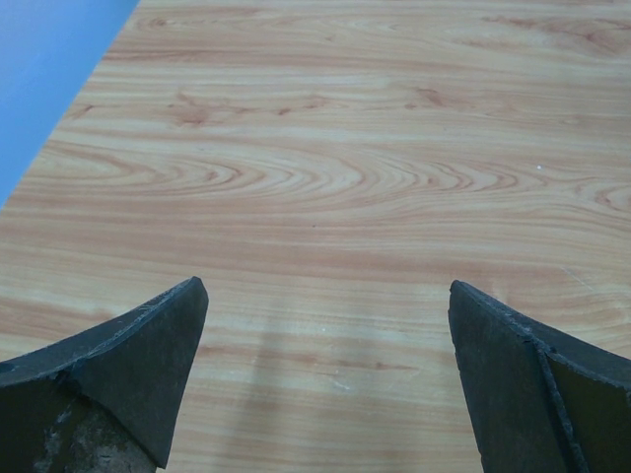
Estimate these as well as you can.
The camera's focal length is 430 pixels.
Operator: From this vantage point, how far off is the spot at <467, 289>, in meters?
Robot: 0.133 m.
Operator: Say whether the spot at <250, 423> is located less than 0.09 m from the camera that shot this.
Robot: No.
